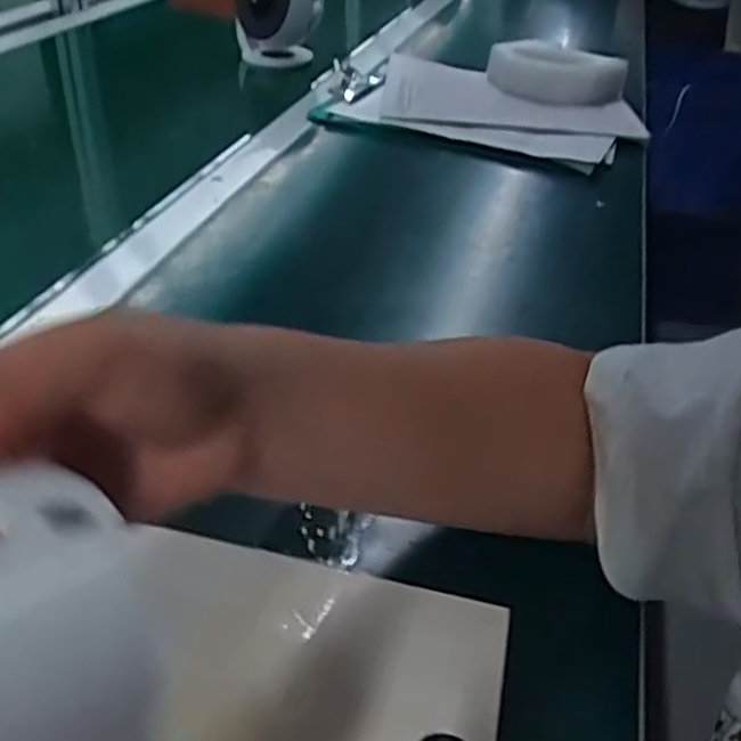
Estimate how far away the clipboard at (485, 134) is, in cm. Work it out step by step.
Opposite edges: (327, 90), (648, 139)
Real span ≈ 37.3 cm
Span in the image = √((648 − 327)² + (139 − 90)²) = 325 px
Focal length ≈ 770 px
Depth = focal length × real span / span in the image = 770 × 37.3 / 325 = 88.4 cm
